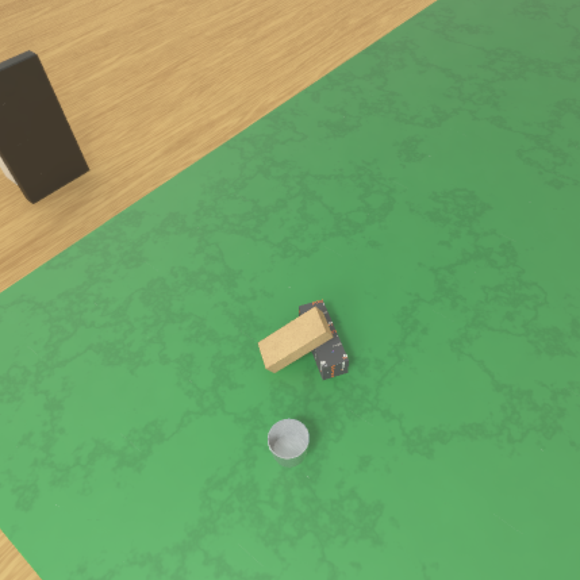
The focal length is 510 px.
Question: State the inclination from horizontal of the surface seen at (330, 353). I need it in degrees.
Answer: Approx. 0°.

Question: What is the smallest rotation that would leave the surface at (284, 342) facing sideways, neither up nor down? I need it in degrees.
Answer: Approx. 60°.

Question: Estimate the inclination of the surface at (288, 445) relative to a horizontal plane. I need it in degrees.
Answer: Approx. 0°.

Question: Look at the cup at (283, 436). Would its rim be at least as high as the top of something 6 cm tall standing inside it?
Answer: Nope.

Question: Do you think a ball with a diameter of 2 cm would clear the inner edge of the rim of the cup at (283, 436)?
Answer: Yep.

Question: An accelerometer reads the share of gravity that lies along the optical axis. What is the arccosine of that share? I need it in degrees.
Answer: Approx. 38°.

